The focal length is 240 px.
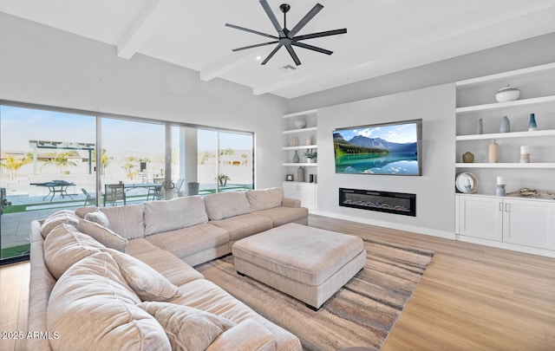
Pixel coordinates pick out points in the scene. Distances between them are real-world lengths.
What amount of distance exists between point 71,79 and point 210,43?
82.5 inches

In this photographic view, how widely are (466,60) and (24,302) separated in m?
6.92

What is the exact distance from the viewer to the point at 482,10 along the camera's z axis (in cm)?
294

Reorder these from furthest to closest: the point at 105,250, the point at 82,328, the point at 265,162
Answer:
the point at 265,162 > the point at 105,250 > the point at 82,328

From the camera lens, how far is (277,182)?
675 cm

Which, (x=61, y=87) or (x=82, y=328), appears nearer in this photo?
(x=82, y=328)

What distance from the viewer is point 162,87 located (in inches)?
173

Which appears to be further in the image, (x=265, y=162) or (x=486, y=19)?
(x=265, y=162)

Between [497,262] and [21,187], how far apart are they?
664cm

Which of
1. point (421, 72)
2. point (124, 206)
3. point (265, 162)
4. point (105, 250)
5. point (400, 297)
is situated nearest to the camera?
point (105, 250)

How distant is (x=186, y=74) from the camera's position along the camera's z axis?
472 cm

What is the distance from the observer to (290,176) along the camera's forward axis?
272 inches

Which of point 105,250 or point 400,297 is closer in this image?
point 105,250

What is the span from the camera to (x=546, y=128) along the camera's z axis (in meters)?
3.56

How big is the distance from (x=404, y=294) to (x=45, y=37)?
5.53 metres

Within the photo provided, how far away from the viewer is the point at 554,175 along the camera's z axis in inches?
138

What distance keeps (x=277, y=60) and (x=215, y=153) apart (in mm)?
2452

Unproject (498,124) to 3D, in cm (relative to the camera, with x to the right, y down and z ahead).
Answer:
(370, -86, 396)

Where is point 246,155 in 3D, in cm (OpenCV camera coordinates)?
(-80, -52, 616)

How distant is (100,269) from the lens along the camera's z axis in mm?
1089

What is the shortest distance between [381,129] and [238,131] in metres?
3.24

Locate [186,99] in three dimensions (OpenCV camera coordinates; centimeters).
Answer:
(-183, -154, 476)

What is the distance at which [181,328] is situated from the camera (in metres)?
0.88
